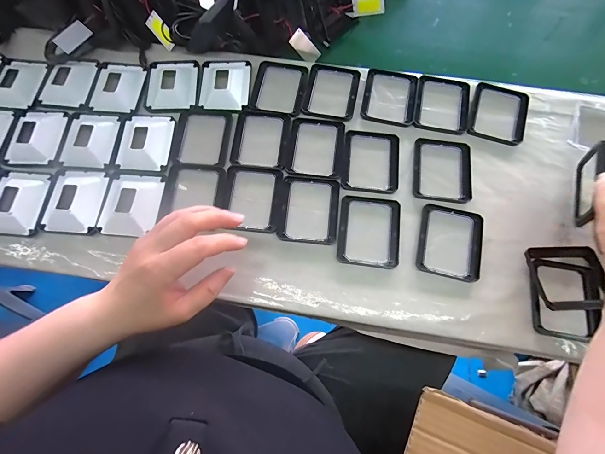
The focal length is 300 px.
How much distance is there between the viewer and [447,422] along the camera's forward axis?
0.987 feet

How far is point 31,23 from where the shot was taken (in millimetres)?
427

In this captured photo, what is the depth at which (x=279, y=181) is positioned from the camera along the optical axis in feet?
1.20

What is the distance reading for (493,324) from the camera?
32.1cm

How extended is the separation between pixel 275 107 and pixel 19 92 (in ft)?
1.10

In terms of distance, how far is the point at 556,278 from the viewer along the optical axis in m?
0.33

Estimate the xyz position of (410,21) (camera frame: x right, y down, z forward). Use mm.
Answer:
(168, -322, 472)

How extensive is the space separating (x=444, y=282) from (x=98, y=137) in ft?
1.45

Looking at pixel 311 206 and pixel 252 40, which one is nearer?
pixel 311 206

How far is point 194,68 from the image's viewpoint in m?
0.42

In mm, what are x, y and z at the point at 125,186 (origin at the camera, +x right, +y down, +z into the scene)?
(-205, -47, 351)

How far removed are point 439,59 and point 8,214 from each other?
0.58m

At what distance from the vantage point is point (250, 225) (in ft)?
1.14

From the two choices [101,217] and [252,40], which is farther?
[252,40]

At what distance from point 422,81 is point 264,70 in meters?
0.22

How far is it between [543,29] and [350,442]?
0.62 meters

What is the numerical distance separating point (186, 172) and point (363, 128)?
8.98 inches

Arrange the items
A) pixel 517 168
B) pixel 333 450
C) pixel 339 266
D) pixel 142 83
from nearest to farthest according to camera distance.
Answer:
pixel 333 450 < pixel 339 266 < pixel 517 168 < pixel 142 83

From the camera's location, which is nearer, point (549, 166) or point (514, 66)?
point (549, 166)

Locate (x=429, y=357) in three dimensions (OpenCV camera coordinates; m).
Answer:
(0.183, 0.187, 0.433)

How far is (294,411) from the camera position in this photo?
237 mm

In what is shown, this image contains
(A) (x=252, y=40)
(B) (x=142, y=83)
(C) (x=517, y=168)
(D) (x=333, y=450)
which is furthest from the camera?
(A) (x=252, y=40)

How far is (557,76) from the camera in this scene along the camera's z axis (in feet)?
1.42
